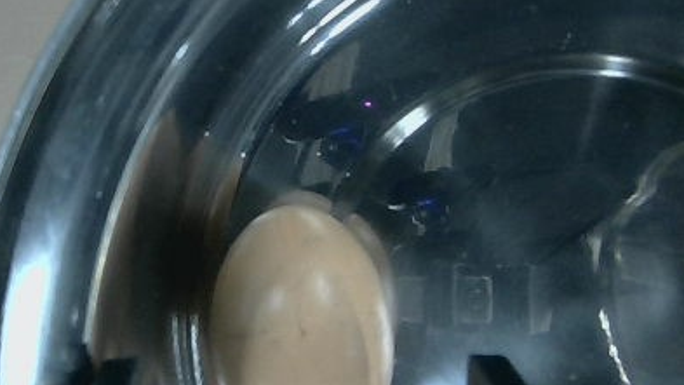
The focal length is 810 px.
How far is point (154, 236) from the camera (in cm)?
17.5
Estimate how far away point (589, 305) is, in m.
0.216
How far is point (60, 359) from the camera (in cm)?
14.5
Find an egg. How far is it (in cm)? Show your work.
Location: (298, 317)
Edge pixels: (209, 337), (392, 337)
Apparent span = 392 - 209 = 183 px
Physical span ≈ 4.5 cm
Depth = focal length * physical span / apparent span = 810 * 4.5 / 183 = 19.9 cm
